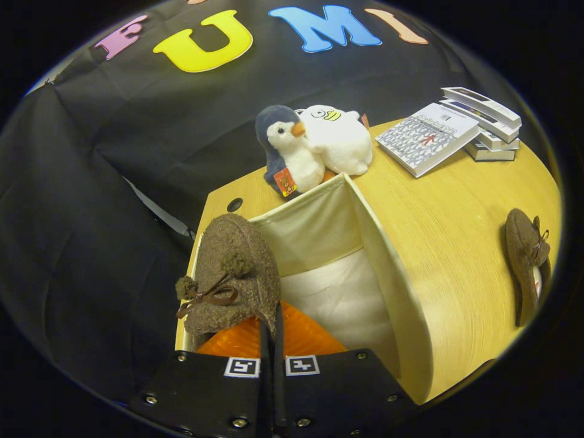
Compute the norm of the vector from the penguin at x=286, y=152 to the patterned book at x=427, y=139. Measure in mm. No need to be exact.
322
Is it the penguin at x=286, y=152 or pixel x=296, y=303 that's closer to the camera?
pixel x=296, y=303
Depth order question: does pixel x=236, y=121 come after the patterned book at x=427, y=139 going away from the camera?
yes
What's the distance to pixel x=389, y=336 from the camera position in mm? No need to be exact.
206
